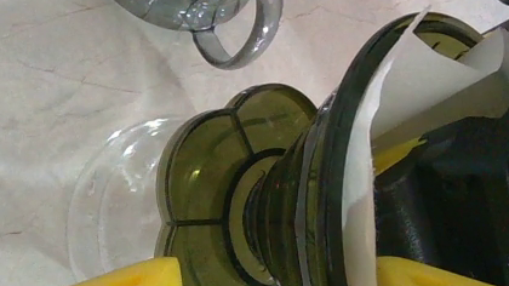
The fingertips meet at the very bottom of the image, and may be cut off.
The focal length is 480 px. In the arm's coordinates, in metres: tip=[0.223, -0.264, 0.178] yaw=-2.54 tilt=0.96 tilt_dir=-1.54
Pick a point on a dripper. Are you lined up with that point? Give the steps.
Dripper: pixel (242, 257)
Where the gripper would land if lowered straight down: (275, 282)
Offset right in the image ~ 0.032 m, ignoring height (the point only appears left of the landing spot because of the viewpoint)
Offset up in the image ~ 0.005 m
Image right, in the arm's axes = (cos(yaw), sin(yaw)) = (cos(-2.54), sin(-2.54)) = (-0.824, -0.566)
Image up, in the arm's axes = (-sin(yaw), cos(yaw)) = (0.566, -0.824)
Move = offset right * image right + offset up * image up = 0.032 * (-0.824, -0.566) + 0.005 * (0.566, -0.824) = (-0.024, -0.022) m
New position = tip + move = (0.223, -0.264) + (-0.024, -0.022) = (0.199, -0.286) m
Length of the move = sqrt((-0.024)**2 + (-0.022)**2) = 0.033 m
Lined up (within 0.02 m)? 0.033 >= 0.02, so no
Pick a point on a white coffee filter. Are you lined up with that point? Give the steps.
White coffee filter: pixel (432, 84)
Where the gripper would land if lowered straight down: (275, 282)
Offset right in the image ~ 0.031 m
Offset up in the image ~ 0.043 m
Image right, in the arm's axes = (cos(yaw), sin(yaw)) = (cos(-2.54), sin(-2.54)) = (-0.824, -0.566)
Image up, in the arm's axes = (-sin(yaw), cos(yaw)) = (0.566, -0.824)
Move = offset right * image right + offset up * image up = 0.031 * (-0.824, -0.566) + 0.043 * (0.566, -0.824) = (-0.001, -0.053) m
New position = tip + move = (0.223, -0.264) + (-0.001, -0.053) = (0.222, -0.317) m
Length of the move = sqrt((-0.001)**2 + (-0.053)**2) = 0.053 m
Lined up (within 0.02 m)? 0.053 >= 0.02, so no
